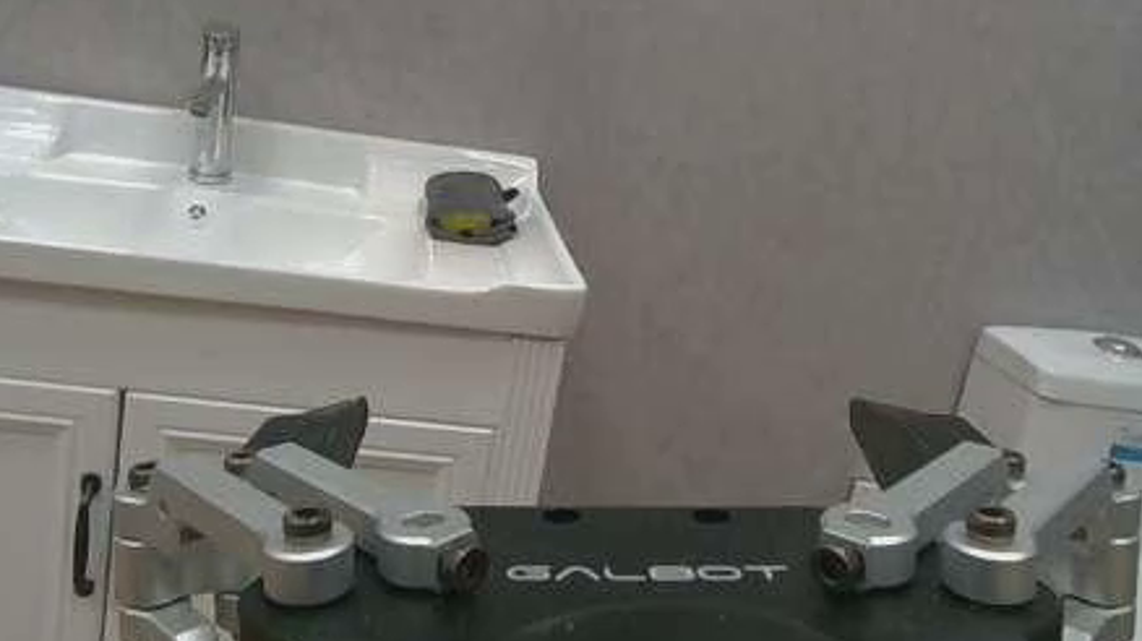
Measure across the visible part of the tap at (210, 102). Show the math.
True span ≈ 19.5 cm
Edge pixels: (205, 184), (215, 25)
Span in pixels = sqrt((215 - 205)^2 + (184 - 25)^2) = 159 px
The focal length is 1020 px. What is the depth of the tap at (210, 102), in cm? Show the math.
Distance = focal length * true span / span in pixels = 1020 * 19.5 / 159 = 125.1 cm
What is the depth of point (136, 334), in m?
0.874
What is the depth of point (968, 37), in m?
1.391
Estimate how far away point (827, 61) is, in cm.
137.7
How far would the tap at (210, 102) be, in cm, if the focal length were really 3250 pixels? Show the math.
Distance = focal length * true span / span in pixels = 3250 * 19.5 / 159 = 398.6 cm
